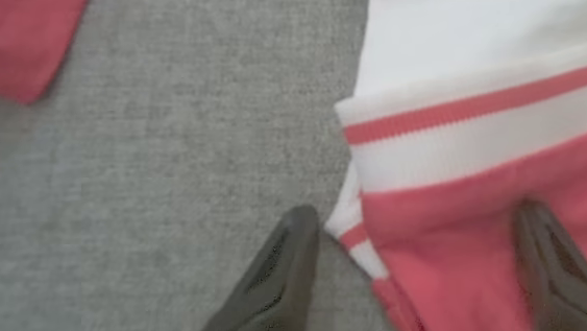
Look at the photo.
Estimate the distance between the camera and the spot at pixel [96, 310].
9.9 cm

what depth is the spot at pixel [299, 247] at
9.1 cm

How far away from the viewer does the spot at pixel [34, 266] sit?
10.4 cm

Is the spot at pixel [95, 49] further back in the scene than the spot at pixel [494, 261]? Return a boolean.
True

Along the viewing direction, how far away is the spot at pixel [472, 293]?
8.8 cm

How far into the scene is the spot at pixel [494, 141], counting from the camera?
9.1 cm

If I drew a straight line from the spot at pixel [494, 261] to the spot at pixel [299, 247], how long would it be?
3.7 cm

